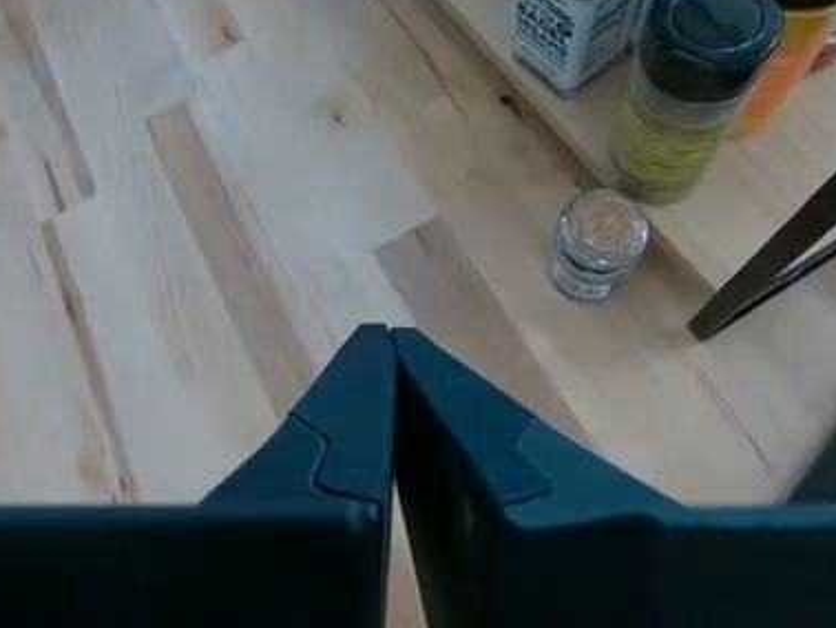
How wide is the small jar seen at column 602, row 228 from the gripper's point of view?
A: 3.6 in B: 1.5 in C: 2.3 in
B

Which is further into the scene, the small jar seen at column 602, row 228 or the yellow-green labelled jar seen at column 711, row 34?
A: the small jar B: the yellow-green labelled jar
A

